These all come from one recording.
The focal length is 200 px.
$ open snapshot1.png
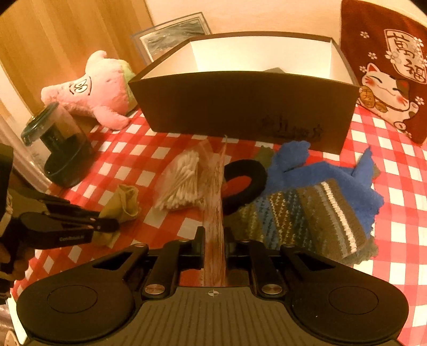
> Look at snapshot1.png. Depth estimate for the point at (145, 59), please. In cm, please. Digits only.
43.9
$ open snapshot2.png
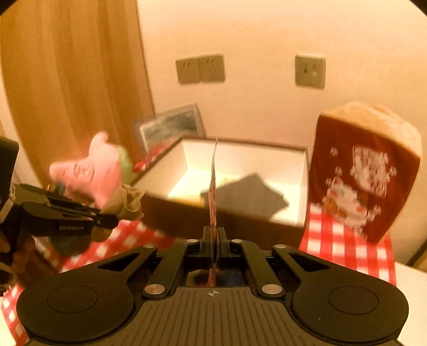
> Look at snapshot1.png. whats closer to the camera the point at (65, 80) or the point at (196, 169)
point at (196, 169)
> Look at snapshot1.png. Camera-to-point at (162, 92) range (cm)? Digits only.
27.8
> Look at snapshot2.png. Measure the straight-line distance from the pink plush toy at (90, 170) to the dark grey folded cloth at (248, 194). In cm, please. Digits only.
39.8
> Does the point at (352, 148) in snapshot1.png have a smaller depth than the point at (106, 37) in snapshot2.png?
Yep.
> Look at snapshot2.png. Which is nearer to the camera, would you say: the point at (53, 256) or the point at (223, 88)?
point at (53, 256)
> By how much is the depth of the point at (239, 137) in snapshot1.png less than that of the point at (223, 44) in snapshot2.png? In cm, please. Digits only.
17.5
